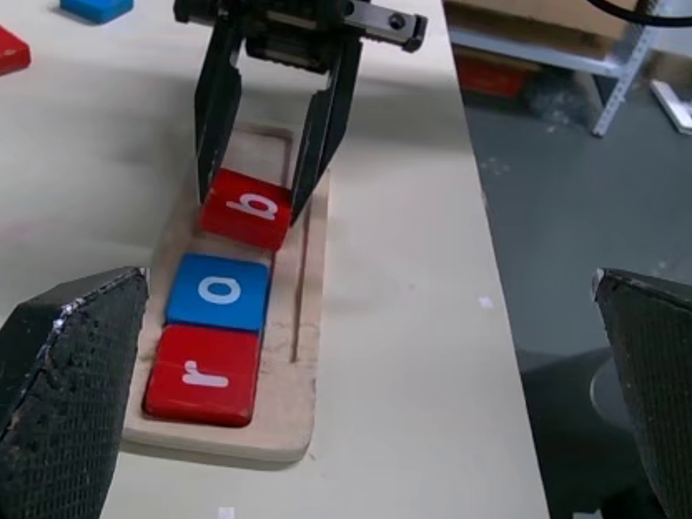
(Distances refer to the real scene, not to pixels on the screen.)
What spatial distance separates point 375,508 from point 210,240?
0.388 ft

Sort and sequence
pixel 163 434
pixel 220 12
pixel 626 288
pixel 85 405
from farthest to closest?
pixel 220 12, pixel 163 434, pixel 626 288, pixel 85 405

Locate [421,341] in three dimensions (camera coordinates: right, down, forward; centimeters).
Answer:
(2.8, 3.1, 25.3)

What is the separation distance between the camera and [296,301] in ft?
0.822

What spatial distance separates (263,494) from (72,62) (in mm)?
255

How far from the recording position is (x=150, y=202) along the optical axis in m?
0.275

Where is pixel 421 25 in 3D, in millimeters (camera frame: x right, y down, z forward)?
(29, -92, 258)

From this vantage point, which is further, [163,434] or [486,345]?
[486,345]

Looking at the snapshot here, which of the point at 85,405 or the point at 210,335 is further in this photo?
the point at 210,335

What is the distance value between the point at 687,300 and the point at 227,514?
14.9cm

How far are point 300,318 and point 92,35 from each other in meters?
0.227

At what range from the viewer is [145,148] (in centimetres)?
29.9

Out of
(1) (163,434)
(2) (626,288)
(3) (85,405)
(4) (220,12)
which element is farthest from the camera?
(4) (220,12)

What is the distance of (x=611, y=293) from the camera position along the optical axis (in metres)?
0.105

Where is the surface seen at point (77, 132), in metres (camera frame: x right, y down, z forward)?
(-0.125, -0.059, 0.299)

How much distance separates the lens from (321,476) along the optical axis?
0.675ft

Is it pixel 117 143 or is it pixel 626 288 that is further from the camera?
pixel 117 143

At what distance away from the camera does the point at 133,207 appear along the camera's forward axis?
0.892 ft

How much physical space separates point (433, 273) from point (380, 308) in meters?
0.034

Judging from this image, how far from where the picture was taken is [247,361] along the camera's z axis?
0.716ft

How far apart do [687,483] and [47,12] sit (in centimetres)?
40.1

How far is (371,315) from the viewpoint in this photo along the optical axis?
0.257 metres

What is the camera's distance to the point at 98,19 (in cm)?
36.4
